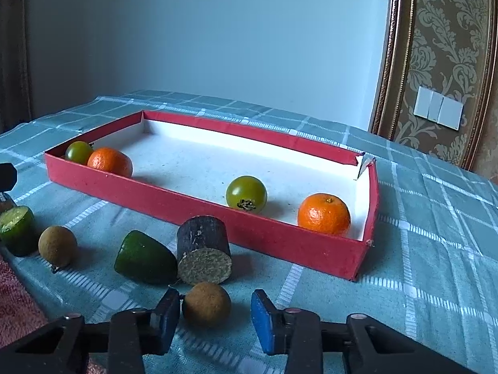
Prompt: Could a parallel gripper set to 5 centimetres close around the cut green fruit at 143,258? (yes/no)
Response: yes

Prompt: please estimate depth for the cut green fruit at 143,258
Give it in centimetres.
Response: 17.8 centimetres

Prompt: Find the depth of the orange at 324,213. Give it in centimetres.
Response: 21.6 centimetres

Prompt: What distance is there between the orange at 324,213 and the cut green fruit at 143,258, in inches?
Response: 5.3 inches

